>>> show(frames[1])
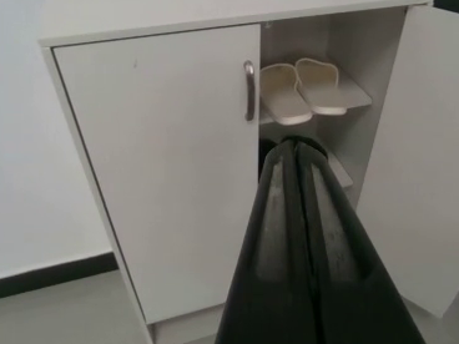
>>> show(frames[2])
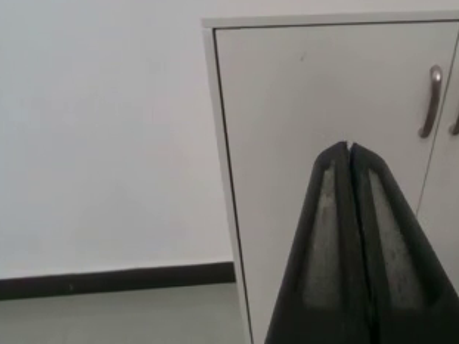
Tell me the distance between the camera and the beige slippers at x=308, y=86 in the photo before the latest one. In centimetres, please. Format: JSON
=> {"value_cm": 76.2}
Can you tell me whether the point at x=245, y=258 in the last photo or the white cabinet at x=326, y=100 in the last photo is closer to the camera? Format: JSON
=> {"value": "white cabinet at x=326, y=100 in the last photo"}
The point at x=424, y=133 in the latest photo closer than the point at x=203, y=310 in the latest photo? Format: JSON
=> {"value": true}
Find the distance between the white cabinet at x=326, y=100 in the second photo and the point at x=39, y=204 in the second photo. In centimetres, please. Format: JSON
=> {"value_cm": 71.3}
